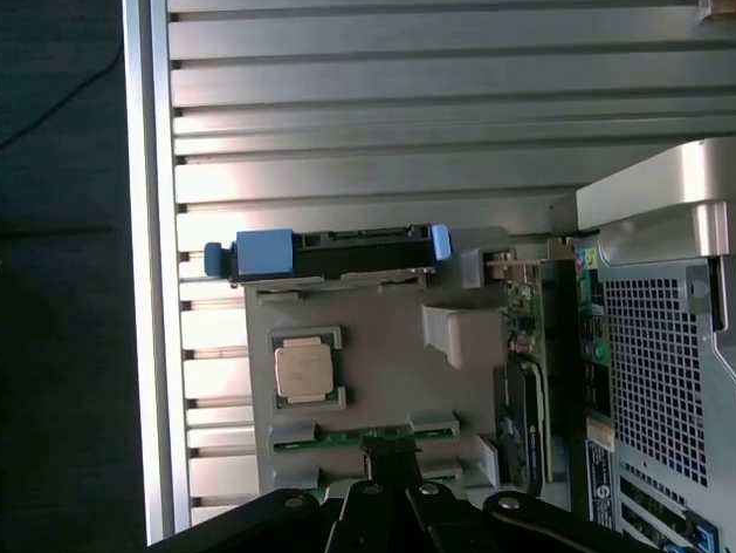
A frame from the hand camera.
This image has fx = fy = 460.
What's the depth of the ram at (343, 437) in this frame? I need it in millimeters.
353

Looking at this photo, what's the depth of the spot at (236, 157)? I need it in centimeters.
38.4

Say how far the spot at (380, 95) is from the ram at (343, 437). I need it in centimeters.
27.9

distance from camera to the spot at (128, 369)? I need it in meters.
1.195

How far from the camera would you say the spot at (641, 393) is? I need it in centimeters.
29.3

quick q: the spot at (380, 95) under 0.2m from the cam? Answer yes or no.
no

